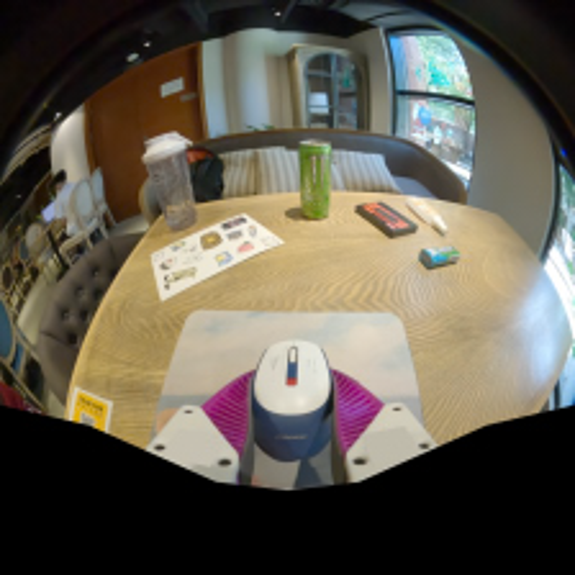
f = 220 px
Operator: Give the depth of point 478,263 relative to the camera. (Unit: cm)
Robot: approximately 31.1 centimeters
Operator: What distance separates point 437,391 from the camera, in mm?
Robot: approximately 171 millimeters
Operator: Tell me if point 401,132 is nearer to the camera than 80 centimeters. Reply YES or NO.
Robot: NO
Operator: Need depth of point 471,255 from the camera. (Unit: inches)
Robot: approximately 13.0 inches
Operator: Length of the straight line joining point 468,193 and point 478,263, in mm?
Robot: approximately 986 millimeters
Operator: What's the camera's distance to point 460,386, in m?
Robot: approximately 0.168 meters
